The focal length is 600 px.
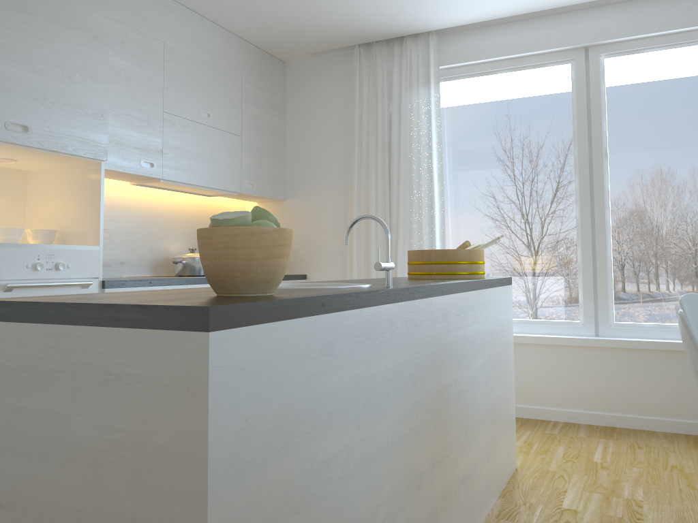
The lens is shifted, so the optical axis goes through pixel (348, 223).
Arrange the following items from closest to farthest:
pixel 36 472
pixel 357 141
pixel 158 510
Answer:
pixel 158 510
pixel 36 472
pixel 357 141

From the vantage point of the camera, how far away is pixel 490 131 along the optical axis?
14.1ft

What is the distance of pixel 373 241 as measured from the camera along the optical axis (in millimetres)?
4455

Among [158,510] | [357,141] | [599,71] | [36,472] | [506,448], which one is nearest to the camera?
[158,510]

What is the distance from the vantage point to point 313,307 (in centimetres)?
122

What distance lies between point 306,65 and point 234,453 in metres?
4.28

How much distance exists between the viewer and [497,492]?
103 inches

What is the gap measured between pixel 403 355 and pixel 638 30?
3.18 meters

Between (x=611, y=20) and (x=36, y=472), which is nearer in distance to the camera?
(x=36, y=472)

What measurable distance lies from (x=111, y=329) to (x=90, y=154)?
7.13 ft

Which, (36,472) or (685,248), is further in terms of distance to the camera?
(685,248)

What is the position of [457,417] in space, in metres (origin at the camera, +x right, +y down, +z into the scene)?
(0.38, 0.68, 2.12)

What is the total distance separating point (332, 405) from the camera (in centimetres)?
128

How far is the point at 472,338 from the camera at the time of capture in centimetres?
234

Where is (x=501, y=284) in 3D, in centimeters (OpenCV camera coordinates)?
(72, 29, 285)

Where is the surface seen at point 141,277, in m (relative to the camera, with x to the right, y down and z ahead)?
(-1.30, 0.34, 3.79)

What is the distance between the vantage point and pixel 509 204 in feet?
13.9

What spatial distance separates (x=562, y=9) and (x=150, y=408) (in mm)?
3942

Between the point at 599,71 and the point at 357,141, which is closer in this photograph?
the point at 599,71

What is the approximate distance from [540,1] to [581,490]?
2.88 meters

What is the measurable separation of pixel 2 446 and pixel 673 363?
3.65 metres

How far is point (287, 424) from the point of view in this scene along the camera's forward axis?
1121 mm

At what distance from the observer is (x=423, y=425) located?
1795 mm
